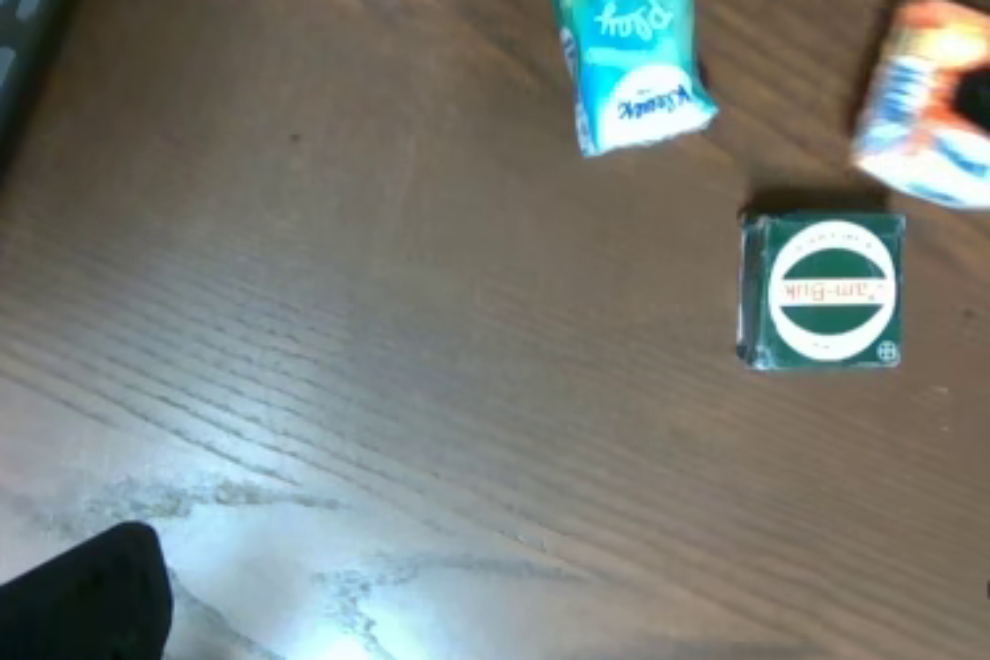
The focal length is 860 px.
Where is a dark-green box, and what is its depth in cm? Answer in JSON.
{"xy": [822, 257], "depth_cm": 34.1}
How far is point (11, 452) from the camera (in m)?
0.315
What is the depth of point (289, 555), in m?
0.336
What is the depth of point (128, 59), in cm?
31.3
